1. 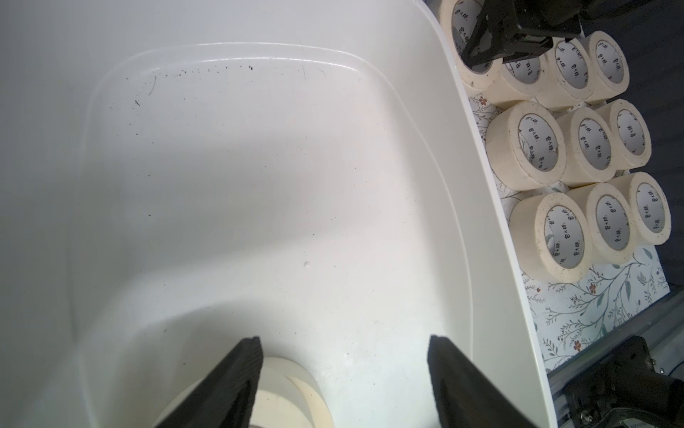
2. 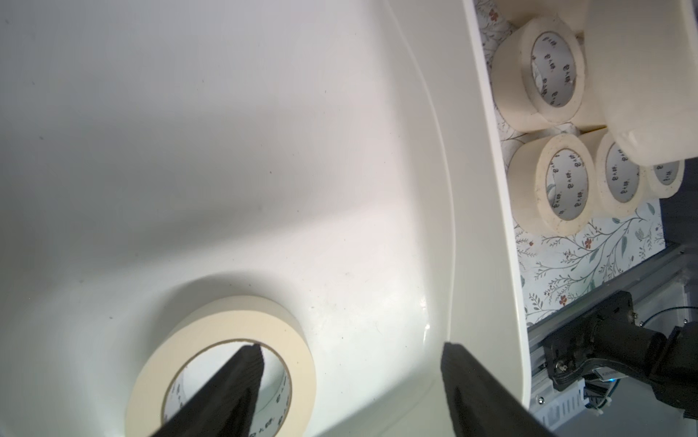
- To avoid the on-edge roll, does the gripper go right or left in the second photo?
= left
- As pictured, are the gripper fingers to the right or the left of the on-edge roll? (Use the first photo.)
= left
